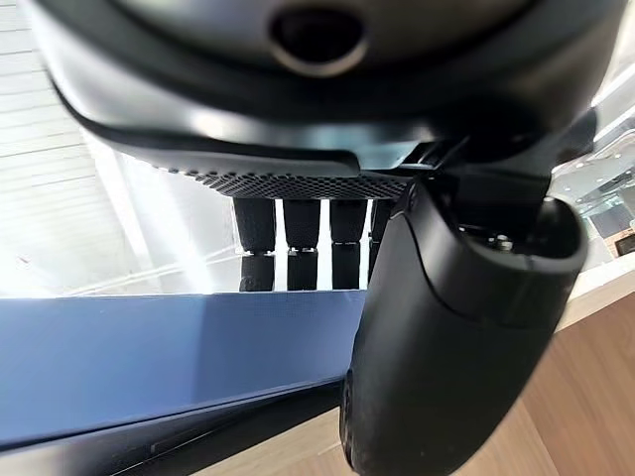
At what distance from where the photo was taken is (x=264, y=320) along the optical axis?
98 mm

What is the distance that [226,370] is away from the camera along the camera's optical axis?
8.9 cm

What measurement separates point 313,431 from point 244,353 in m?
0.04

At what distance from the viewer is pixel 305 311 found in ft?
0.34

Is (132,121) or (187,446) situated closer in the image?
(132,121)

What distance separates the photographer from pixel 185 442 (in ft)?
0.31

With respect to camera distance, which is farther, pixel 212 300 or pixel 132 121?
pixel 212 300

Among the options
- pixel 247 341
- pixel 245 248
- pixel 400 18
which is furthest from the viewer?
pixel 245 248

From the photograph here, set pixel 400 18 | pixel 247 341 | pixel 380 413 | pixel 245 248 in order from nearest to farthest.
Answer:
pixel 400 18
pixel 380 413
pixel 247 341
pixel 245 248

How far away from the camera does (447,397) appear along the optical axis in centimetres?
6.4

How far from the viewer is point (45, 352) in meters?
0.08

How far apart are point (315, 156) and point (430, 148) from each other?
0.02m

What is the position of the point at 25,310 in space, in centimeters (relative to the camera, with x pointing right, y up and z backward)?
(-8.5, -1.7, -8.2)

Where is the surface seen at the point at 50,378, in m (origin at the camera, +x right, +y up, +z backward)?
(-0.072, -0.033, -0.076)

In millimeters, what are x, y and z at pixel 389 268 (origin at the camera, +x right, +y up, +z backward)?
(12, -4, -65)

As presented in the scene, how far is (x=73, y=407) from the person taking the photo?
3.02 inches

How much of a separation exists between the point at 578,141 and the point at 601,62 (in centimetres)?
3.6

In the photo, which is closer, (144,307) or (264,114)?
(264,114)

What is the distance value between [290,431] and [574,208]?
10.0cm

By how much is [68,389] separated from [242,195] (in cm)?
7.1

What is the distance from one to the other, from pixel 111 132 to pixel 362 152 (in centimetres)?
5.2

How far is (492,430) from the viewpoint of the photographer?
7.0 cm

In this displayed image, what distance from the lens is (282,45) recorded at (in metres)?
0.05
